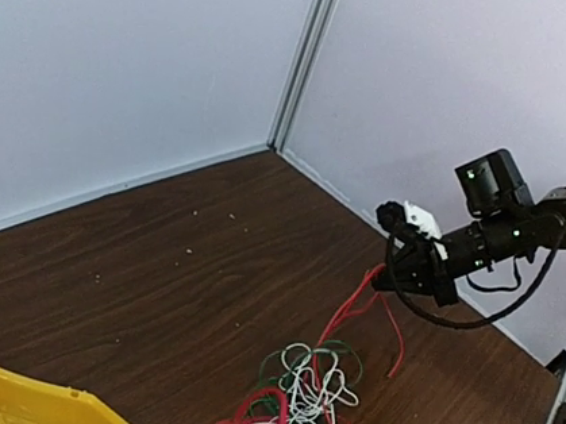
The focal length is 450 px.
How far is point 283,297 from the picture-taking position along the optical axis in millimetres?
608

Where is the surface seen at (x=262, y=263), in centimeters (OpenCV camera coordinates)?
(-2.9, 7.5, 65.0)

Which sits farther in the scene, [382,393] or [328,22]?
[328,22]

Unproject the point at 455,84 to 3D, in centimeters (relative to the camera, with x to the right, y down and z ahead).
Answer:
(28.3, -21.0, 68.9)

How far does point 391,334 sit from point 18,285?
19.61 inches

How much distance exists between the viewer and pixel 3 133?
1.656 feet

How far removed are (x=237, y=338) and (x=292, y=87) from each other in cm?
54.8

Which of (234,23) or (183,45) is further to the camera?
(234,23)

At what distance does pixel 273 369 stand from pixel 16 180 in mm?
429

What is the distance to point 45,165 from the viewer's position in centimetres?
58.5

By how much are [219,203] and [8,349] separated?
40.4 centimetres

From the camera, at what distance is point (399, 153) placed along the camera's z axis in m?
0.798

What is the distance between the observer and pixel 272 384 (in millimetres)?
494

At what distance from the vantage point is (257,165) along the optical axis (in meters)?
0.861

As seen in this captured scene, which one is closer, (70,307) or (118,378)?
(118,378)

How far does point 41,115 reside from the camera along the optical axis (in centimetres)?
53.6

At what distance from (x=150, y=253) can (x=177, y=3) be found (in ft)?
1.169

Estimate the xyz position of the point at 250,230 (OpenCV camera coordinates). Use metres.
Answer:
(-0.050, 0.028, 0.701)

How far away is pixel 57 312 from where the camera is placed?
0.479 m

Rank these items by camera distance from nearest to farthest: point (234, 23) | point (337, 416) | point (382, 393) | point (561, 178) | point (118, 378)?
point (118, 378)
point (337, 416)
point (382, 393)
point (561, 178)
point (234, 23)

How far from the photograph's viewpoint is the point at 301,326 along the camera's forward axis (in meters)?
0.578

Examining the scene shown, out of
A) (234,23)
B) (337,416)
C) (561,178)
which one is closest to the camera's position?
(337,416)

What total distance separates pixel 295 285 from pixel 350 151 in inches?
13.30
